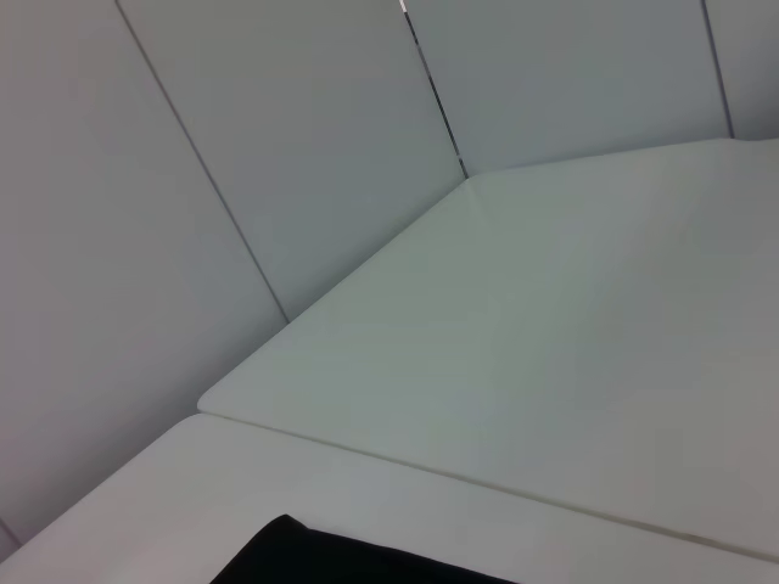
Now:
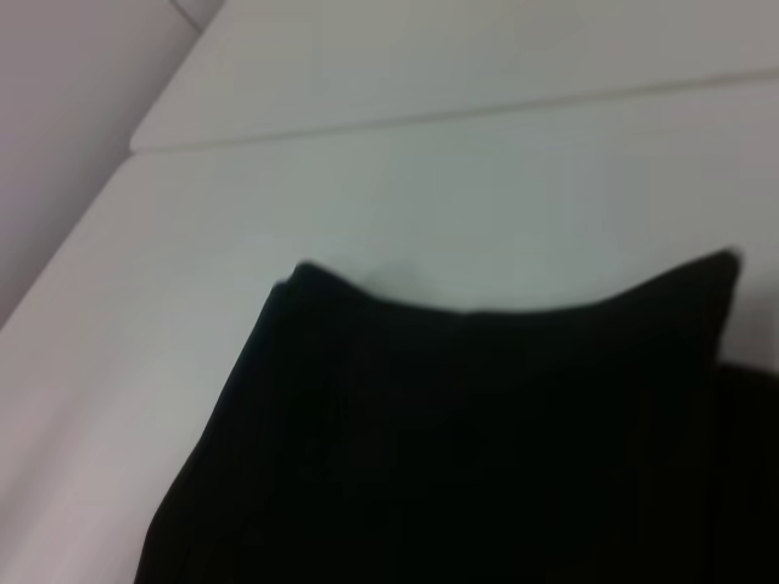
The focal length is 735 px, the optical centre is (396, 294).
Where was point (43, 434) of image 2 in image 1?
out of view
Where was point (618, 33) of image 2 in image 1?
[622, 465]
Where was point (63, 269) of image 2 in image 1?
[102, 505]
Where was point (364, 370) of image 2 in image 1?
out of view
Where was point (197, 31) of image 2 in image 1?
[285, 319]
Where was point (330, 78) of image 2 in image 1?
[384, 409]
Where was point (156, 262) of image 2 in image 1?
[188, 529]
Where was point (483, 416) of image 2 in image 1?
out of view
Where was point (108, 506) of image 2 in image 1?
out of view
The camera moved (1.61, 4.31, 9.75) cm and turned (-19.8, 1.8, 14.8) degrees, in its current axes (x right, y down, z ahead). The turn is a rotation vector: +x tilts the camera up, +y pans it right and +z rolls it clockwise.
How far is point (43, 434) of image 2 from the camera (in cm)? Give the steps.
Same point in image 1: out of view, so can't triangulate
Depth ≈ 52.9 cm
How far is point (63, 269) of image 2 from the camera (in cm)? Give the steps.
Same point in image 1: (102, 505)
Lens distortion: small
Corrected for the turn = (102, 505) rotated by (19.8, -1.8, -14.8) degrees = (121, 317)
Disparity in x = 121 - 63 = 58 px
Pixels from centre = 121 - 396 = -275 px
Depth = (focal length × move right - pixels from centre × move ahead) / disparity = (735 × 1.61 - (-275) × 9.75) / 58 = (1183.35 - (-2681.25)) / 58 = 3864.6 / 58 = 66.6 cm
